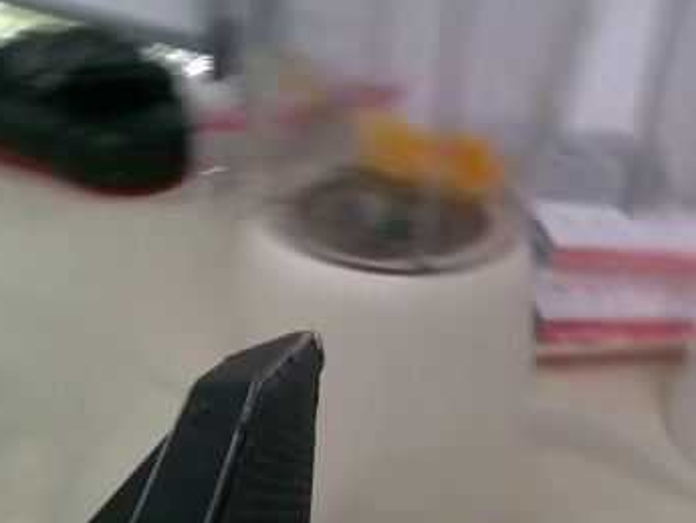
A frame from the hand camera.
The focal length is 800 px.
Of the pair point [606, 217] and point [196, 473], the one farther out is point [606, 217].
The photo places point [678, 245] at a depth of 0.511 metres.
From the viewpoint of this photo, point [289, 362] is 0.086 metres away.
The depth of point [642, 269] is 0.493 metres.
